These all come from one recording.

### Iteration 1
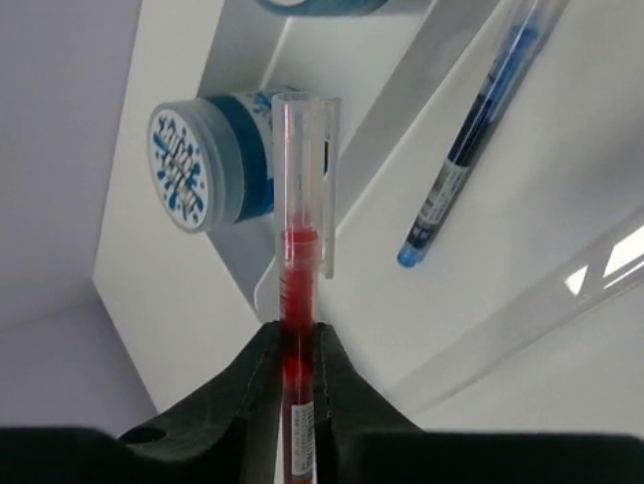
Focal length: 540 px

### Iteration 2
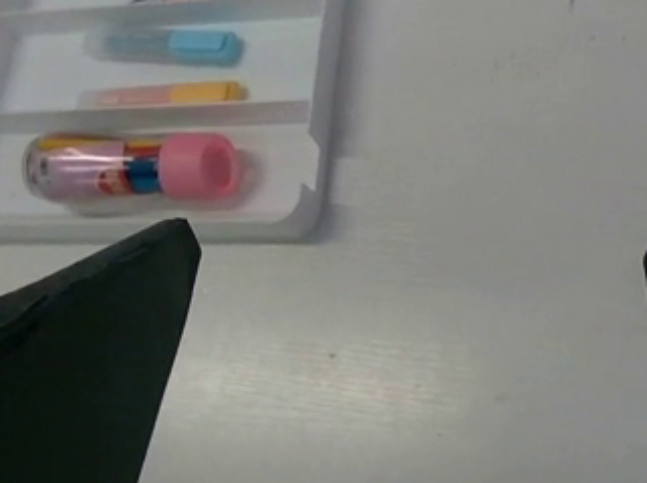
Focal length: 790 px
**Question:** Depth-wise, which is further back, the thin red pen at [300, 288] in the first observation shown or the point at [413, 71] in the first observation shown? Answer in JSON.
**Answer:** {"answer": "point at [413, 71] in the first observation shown"}

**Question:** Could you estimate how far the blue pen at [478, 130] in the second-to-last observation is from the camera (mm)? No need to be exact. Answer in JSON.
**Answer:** {"answer_mm": 201}

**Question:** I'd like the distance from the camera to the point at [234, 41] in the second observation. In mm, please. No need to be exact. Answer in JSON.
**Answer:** {"answer_mm": 549}

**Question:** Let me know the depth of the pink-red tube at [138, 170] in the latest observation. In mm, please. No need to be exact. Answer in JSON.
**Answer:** {"answer_mm": 507}

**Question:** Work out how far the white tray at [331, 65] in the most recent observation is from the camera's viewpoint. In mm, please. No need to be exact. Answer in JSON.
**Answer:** {"answer_mm": 513}

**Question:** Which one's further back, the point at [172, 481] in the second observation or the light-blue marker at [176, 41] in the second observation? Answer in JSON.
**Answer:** {"answer": "light-blue marker at [176, 41] in the second observation"}

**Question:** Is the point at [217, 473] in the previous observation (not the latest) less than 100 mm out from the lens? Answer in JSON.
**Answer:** {"answer": true}

